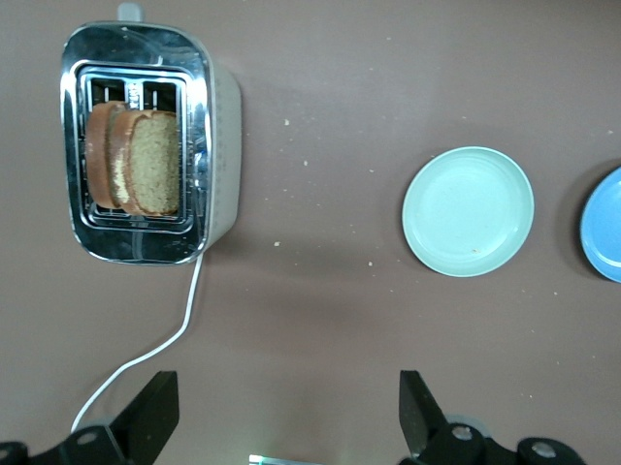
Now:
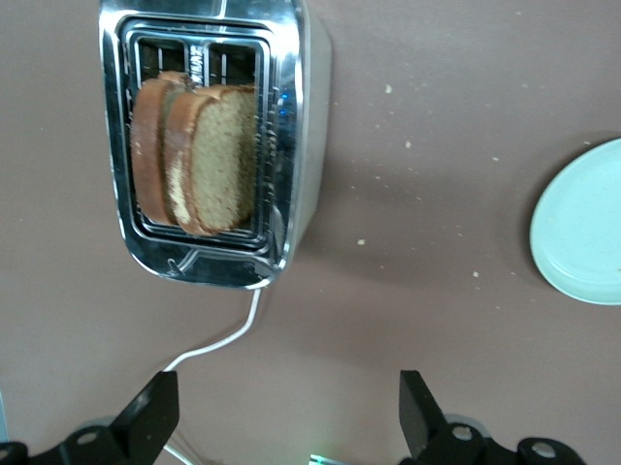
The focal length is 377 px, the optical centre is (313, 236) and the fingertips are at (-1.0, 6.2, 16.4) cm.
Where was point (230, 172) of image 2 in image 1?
[160, 171]
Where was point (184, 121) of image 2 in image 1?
[125, 128]
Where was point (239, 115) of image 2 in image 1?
[166, 131]
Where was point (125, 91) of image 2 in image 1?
[79, 116]
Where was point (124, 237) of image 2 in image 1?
[74, 229]
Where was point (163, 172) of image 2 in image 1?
[109, 165]
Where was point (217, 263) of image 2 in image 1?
[151, 243]
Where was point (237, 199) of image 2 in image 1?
[166, 193]
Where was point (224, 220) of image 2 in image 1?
[156, 206]
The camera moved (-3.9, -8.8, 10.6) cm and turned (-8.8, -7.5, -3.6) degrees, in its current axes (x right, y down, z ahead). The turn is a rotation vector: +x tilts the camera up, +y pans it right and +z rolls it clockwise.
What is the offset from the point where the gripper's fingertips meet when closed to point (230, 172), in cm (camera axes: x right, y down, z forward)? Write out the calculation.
Same point in image 1: (160, 171)
Lens distortion: small
Without the rotation = (160, 171) rotated by (8.8, 7.5, 3.6) degrees = (216, 105)
Disparity in y = 105 - 172 = -67 px
Pixels from centre = 105 - 236 = -131 px
Depth = (focal length * move down - pixels from centre * move ahead) / disparity = (377 * (-8.8) - (-131) * 10.6) / (-67) = (-3317.6 - (-1388.6)) / (-67) = -1929 / (-67) = 28.8 cm
Right of the camera = (x - centre x) * depth / focal length = (230 - 313) * 28.8 / 377 = -6.3 cm
Down from the camera = (y - centre y) * depth / focal length = (172 - 236) * 28.8 / 377 = -4.9 cm
From the fingertips = (right, down, depth) - fingertips = (-6.3, -4.9, 28.8) - (-1.0, 6.2, 16.4) = (-5.3, -11.1, 12.4) cm
Between the fingers? no
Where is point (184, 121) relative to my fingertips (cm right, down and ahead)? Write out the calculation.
Same point in image 1: (125, 128)
Lens distortion: small
Without the rotation = (125, 128) rotated by (8.8, 7.5, 3.6) degrees = (183, 59)
Disparity in y = 59 - 121 = -62 px
Pixels from centre = 59 - 236 = -177 px
Depth = (focal length * move down - pixels from centre * move ahead) / disparity = (377 * (-8.8) - (-177) * 10.6) / (-62) = (-3317.6 - (-1876.2)) / (-62) = -1441.4 / (-62) = 23.2 cm
Right of the camera = (x - centre x) * depth / focal length = (184 - 313) * 23.2 / 377 = -7.9 cm
Down from the camera = (y - centre y) * depth / focal length = (121 - 236) * 23.2 / 377 = -7.1 cm
From the fingertips = (right, down, depth) - fingertips = (-7.9, -7.1, 23.2) - (-1.0, 6.2, 16.4) = (-6.9, -13.3, 6.8) cm
Between the fingers? no
